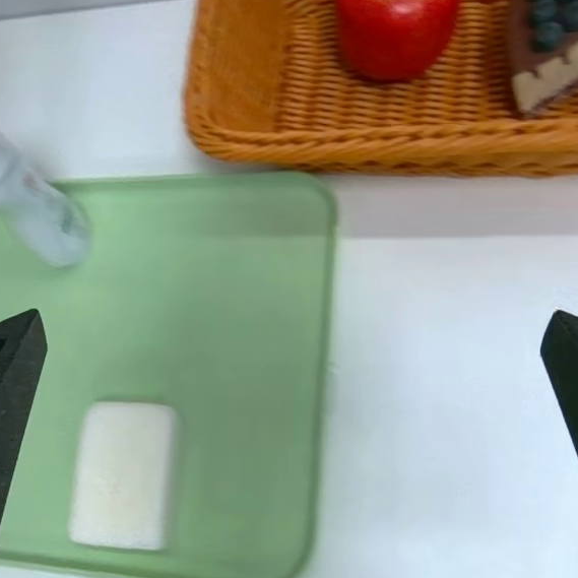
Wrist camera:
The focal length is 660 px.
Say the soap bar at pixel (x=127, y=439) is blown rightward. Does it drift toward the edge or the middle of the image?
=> the middle
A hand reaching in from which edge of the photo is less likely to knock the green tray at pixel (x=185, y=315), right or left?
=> right
